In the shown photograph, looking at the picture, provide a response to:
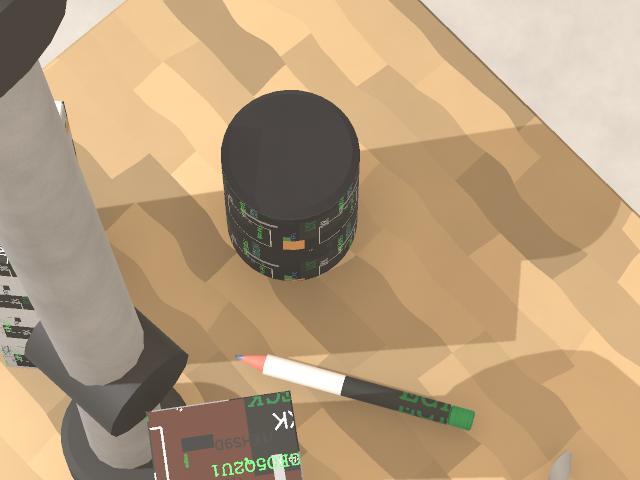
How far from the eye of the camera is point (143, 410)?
127.8 cm

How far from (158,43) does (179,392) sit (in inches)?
8.37

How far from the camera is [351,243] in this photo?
4.828 feet

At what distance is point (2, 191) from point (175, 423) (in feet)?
0.973

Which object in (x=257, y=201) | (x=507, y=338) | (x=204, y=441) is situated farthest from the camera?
(x=507, y=338)

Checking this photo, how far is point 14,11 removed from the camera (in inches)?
32.00

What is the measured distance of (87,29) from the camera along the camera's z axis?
2.553 meters

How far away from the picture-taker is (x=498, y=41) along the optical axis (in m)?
2.549

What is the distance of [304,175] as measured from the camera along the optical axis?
1.375 m

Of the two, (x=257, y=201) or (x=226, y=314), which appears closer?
(x=257, y=201)

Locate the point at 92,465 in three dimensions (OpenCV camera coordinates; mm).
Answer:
(-122, 121, 1400)

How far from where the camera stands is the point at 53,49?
254.6cm

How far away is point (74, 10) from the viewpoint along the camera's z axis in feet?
8.400

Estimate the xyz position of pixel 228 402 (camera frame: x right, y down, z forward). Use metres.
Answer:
(-0.044, 0.077, 1.241)

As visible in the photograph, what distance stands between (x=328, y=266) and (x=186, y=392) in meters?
0.106

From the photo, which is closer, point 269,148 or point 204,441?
point 204,441

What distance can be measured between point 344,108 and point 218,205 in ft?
0.308
